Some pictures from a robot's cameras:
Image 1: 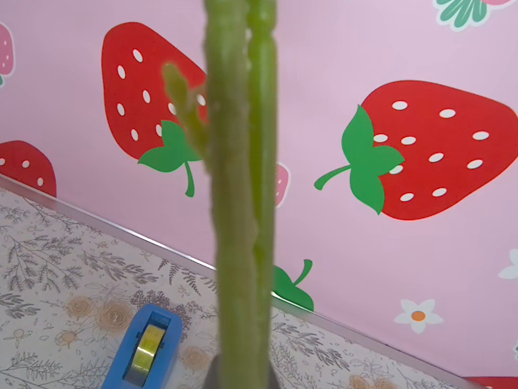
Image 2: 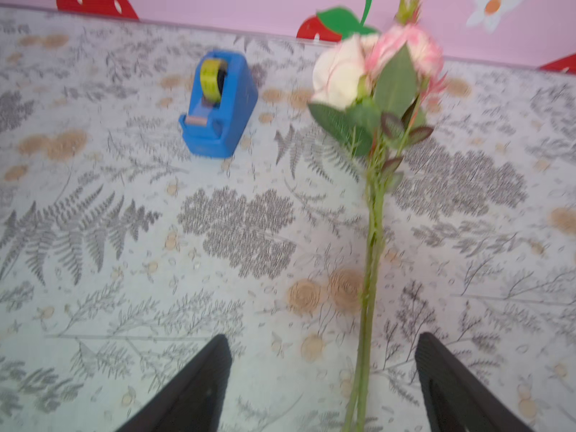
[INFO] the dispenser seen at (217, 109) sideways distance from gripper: 124 millimeters left
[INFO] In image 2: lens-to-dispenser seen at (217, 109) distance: 277 millimeters
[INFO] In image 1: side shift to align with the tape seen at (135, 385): 104 millimeters left
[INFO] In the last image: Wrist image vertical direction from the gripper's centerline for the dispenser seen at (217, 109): up
